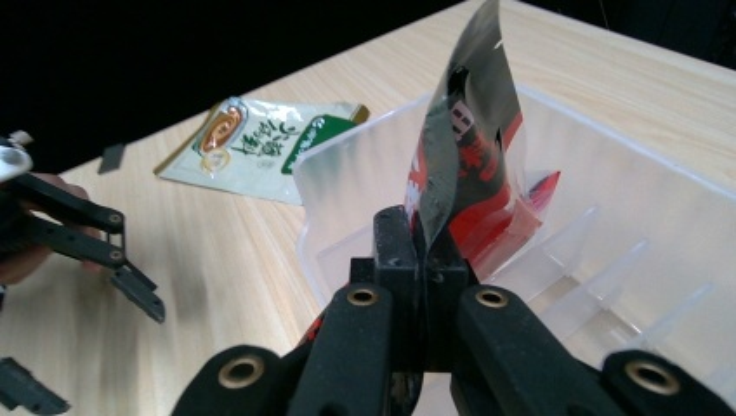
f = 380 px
The camera is separated from the point at (445, 252) by 0.083 m.
Between the point at (386, 47) and the point at (335, 118), the one that lies farther from the camera is the point at (386, 47).
Seen from the camera, the point at (73, 238) lies at a depth of 0.213 m.
The estimated depth of the point at (545, 44) from the camera is 0.400 m.
The point at (65, 305) has a depth from the camera of 0.278 m.
Looking through the camera, the point at (438, 304) is about 0.075 m away.
